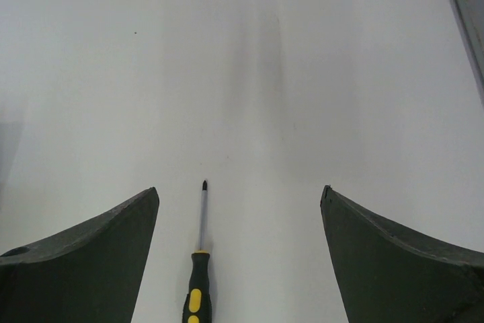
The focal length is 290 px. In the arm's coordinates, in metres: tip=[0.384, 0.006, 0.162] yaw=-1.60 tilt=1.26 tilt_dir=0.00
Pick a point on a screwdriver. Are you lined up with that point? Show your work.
Screwdriver: pixel (200, 301)
Spot straight below the gripper: (255, 233)
Offset right in the image ≈ -0.049 m
Offset up in the image ≈ -0.061 m
Image right, in the arm's axes = (cos(yaw), sin(yaw)) = (cos(-1.60), sin(-1.60)) = (-0.029, -1.000)
Image up, in the arm's axes = (-sin(yaw), cos(yaw)) = (1.000, -0.029)
Move = offset right × image right + offset up × image up = -0.049 × (-0.029, -1.000) + (-0.061) × (1.000, -0.029) = (-0.060, 0.051) m
New position = tip + move = (0.384, 0.006) + (-0.060, 0.051) = (0.324, 0.057) m
Distance to move = √((-0.060)² + 0.051²) = 0.079 m
Lined up (within 0.02 m)? 0.079 ≥ 0.02, so no
